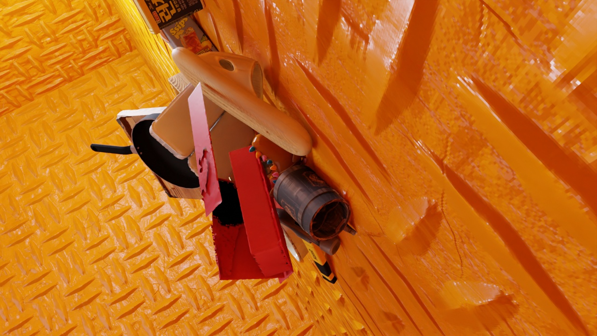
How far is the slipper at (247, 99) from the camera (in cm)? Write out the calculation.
Edges: (171, 51), (310, 151)
Real size across the line of sight ~ 26.1 cm
Size in pixels = sqrt((310 - 171)**2 + (151 - 51)**2) = 171 px
Focal length ~ 430 px
Depth = focal length * real size / size in pixels = 430 * 26.1 / 171 = 65.6 cm
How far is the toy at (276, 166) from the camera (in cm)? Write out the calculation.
Edges: (254, 137), (287, 169)
Real size across the line of sight ~ 7.7 cm
Size in pixels = sqrt((287 - 254)**2 + (169 - 137)**2) = 46 px
Depth = focal length * real size / size in pixels = 430 * 7.7 / 46 = 72.0 cm
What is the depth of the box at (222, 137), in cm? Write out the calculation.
Edges: (154, 120), (232, 177)
Real size across the line of sight ~ 19.9 cm
Size in pixels = sqrt((232 - 154)**2 + (177 - 120)**2) = 97 px
Depth = focal length * real size / size in pixels = 430 * 19.9 / 97 = 88.2 cm
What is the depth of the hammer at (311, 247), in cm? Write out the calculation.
Edges: (277, 208), (334, 282)
Real size across the line of sight ~ 21.2 cm
Size in pixels = sqrt((334 - 277)**2 + (282 - 208)**2) = 93 px
Depth = focal length * real size / size in pixels = 430 * 21.2 / 93 = 98.0 cm
